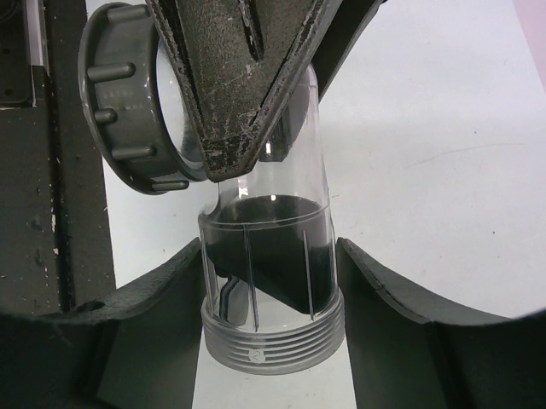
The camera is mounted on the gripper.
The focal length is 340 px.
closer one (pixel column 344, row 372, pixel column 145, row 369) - Pixel column 145, row 369
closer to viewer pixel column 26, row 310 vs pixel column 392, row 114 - Pixel column 26, row 310
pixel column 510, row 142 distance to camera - 20.0 inches
